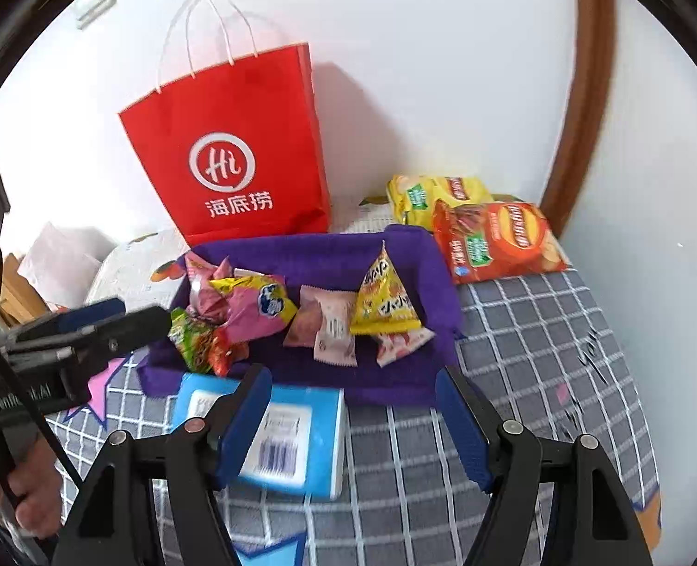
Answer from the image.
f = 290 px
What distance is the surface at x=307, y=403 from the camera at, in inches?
Somewhere near 8.2in.
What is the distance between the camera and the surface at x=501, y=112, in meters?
Its depth is about 0.370m.
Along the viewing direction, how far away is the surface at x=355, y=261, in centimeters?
36.7cm or so.
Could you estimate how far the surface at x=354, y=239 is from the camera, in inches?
The camera is 14.4in from the surface at x=354, y=239.
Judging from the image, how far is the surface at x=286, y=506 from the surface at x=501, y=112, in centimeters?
~61.4cm
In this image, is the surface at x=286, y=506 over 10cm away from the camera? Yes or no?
yes
